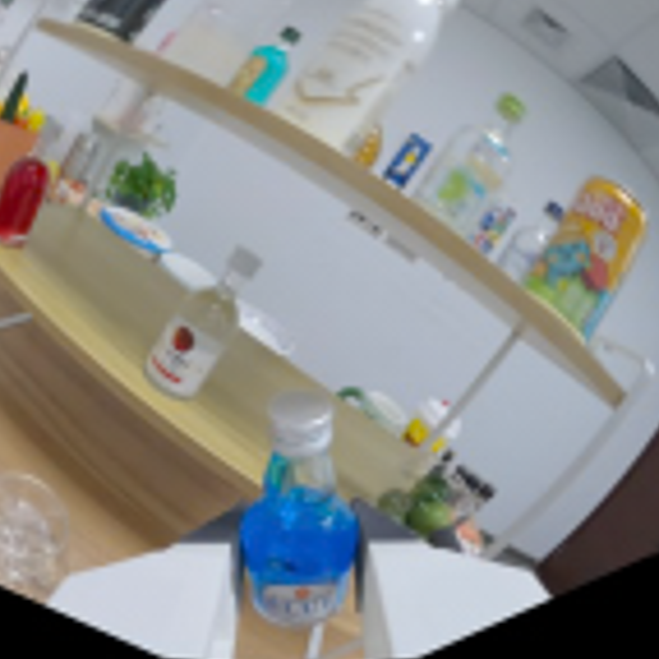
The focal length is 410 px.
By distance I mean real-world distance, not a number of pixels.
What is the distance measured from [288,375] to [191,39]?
0.966 ft

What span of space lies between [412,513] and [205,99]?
26.0cm

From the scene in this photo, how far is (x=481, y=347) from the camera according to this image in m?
2.068

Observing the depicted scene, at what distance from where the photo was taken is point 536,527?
2316mm

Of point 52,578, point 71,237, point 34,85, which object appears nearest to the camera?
point 52,578

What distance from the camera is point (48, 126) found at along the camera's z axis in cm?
59.9

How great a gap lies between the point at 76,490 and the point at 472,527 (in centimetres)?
70.7

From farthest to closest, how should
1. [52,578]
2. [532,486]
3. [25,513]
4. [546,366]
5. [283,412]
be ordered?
1. [532,486]
2. [546,366]
3. [25,513]
4. [52,578]
5. [283,412]

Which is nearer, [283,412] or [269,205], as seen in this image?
[283,412]

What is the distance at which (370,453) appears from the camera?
1.124 feet

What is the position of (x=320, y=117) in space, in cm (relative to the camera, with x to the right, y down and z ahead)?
(-0.3, -10.7, 18.5)

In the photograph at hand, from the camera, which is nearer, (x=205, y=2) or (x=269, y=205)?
(x=205, y=2)

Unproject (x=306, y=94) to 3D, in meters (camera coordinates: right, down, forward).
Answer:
(-0.010, -0.121, 0.183)

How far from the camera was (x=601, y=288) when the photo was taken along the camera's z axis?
18.4 cm

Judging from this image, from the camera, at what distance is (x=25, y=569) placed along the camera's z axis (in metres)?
0.148

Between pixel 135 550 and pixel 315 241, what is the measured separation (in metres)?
1.856

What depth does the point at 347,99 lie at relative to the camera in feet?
0.599

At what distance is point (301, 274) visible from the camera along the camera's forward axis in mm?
2060

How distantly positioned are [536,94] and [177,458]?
2.377 m

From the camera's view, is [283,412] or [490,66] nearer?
[283,412]

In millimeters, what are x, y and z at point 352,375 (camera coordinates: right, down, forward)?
(127, 250, 2164)

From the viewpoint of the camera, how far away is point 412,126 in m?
1.844

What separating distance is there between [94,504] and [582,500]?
302.7 cm
